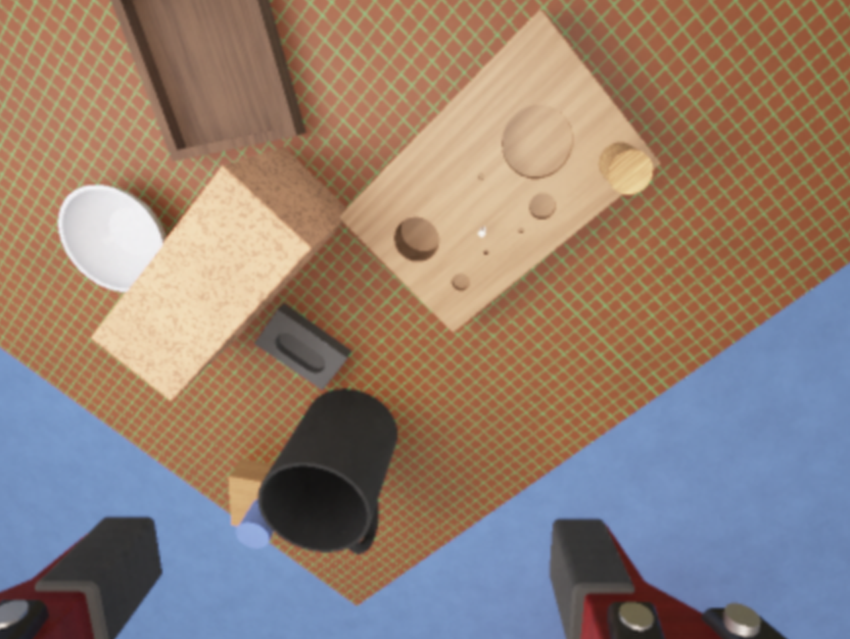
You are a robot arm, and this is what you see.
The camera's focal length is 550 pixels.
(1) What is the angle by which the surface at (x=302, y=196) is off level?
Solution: 90°
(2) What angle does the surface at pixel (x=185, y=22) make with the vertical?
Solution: 90°
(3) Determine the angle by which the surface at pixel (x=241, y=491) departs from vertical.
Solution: 89°
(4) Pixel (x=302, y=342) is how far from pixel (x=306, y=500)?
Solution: 6 inches
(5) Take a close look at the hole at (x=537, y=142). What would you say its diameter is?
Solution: 2 inches
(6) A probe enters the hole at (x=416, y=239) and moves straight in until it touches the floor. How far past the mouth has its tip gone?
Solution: 1 inch
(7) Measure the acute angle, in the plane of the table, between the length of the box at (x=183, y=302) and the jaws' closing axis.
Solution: 46°
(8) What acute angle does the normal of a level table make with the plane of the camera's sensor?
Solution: 65°
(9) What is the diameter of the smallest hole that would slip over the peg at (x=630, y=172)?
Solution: 1 inch
